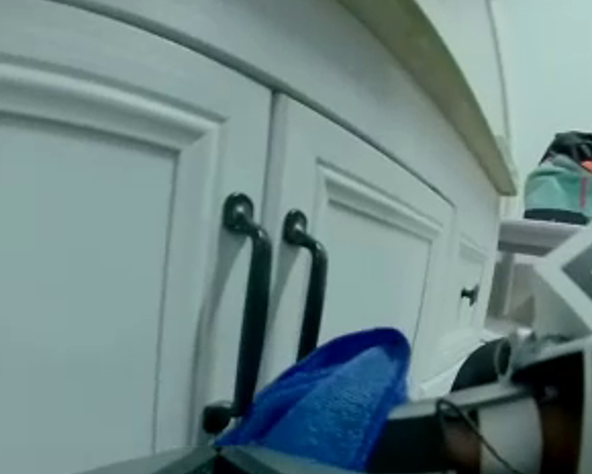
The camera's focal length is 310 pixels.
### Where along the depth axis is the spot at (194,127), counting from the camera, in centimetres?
About 12.7 centimetres.

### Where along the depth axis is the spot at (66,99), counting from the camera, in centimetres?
About 8.8 centimetres.

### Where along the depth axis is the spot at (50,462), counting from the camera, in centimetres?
About 7.8 centimetres.

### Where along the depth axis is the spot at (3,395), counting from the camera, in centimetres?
About 6.9 centimetres.

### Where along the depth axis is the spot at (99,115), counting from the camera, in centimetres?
About 9.8 centimetres.

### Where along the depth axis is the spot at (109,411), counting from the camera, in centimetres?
About 10.0 centimetres.

